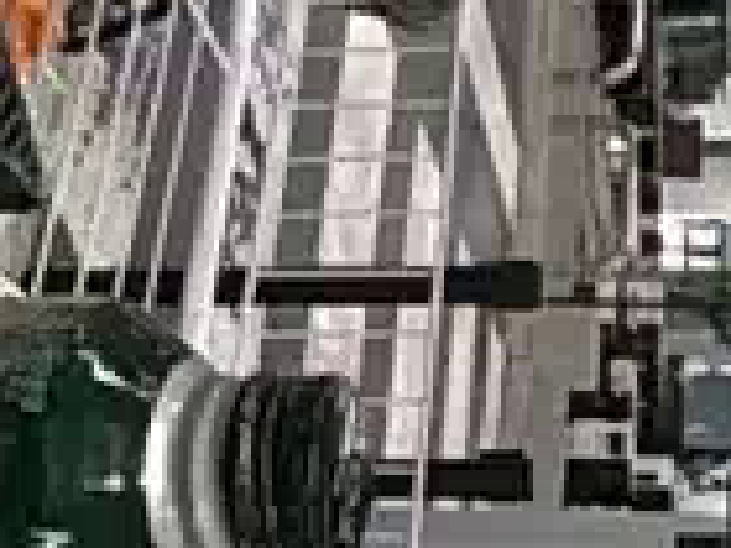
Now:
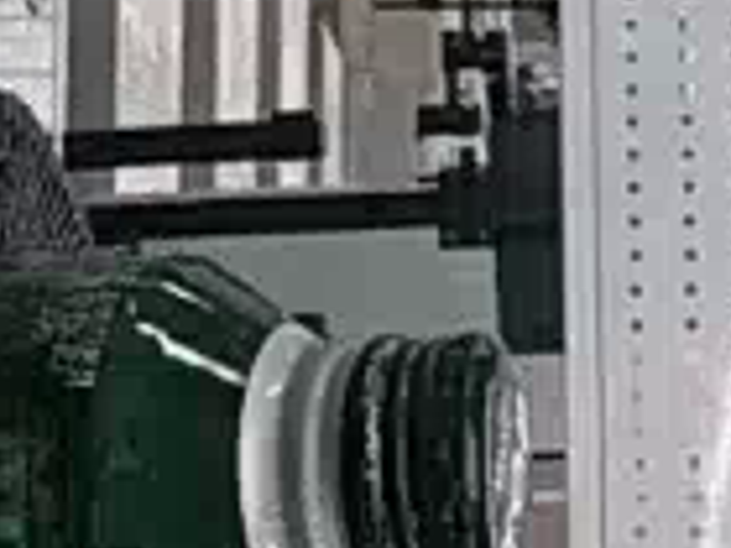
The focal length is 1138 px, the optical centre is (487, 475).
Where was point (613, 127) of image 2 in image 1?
out of view
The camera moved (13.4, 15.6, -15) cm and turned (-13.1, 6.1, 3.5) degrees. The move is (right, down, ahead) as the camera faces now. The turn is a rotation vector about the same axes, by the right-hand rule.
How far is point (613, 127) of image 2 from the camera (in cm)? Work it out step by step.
Match in image 1: out of view, so can't triangulate
Depth ≈ 53.0 cm
